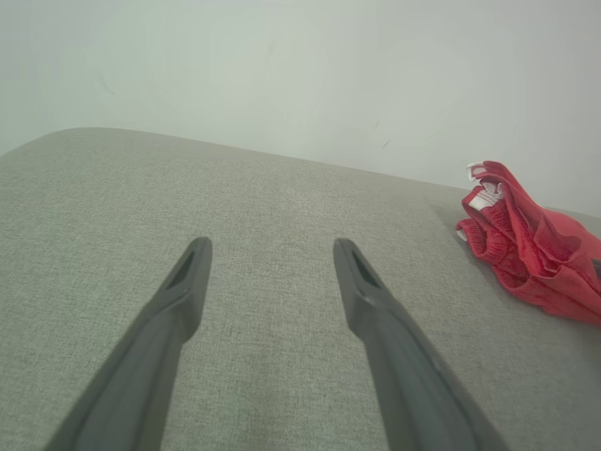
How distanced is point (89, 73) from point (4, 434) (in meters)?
0.658

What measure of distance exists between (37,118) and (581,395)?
92.7 centimetres

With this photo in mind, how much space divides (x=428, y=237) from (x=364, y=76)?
40.1cm

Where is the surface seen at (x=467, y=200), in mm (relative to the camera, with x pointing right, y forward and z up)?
(176, 343, 27)

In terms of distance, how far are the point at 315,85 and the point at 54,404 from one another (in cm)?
61.7

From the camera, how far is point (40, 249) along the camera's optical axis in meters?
0.211

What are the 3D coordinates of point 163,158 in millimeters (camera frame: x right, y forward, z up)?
(-174, 375, 87)

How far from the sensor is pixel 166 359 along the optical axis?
0.216 ft

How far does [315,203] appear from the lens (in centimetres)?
34.4

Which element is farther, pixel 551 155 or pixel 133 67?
pixel 551 155

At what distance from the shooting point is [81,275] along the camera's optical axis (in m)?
0.201

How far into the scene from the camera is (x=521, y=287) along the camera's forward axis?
27.4 centimetres

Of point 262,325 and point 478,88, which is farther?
point 478,88

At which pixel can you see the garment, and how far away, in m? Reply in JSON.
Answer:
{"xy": [524, 250], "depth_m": 0.275}

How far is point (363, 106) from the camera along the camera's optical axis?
63.5 centimetres

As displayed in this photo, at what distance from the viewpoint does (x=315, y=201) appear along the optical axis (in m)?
0.347

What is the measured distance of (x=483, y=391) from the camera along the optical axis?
20.7 cm

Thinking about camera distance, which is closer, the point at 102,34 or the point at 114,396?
the point at 114,396
